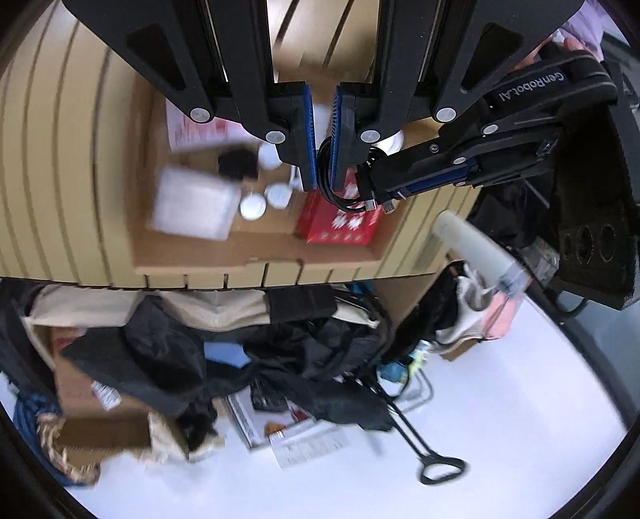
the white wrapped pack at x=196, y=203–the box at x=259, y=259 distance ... 9.3 centimetres.
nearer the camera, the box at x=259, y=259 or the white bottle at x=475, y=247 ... The box.
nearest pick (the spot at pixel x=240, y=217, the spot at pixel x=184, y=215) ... The spot at pixel x=184, y=215.
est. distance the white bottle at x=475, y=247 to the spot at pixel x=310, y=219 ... 31.5 centimetres.
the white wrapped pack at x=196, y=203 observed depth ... 20.8 centimetres.
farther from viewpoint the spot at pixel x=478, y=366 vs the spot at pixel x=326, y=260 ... The spot at pixel x=478, y=366.
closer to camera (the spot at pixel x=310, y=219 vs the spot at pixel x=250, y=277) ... The spot at pixel x=310, y=219.
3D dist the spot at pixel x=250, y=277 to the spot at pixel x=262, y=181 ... 14.7 centimetres.
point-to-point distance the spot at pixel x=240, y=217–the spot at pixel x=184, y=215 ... 8.1 centimetres.
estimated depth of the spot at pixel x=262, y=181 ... 26.6 centimetres.
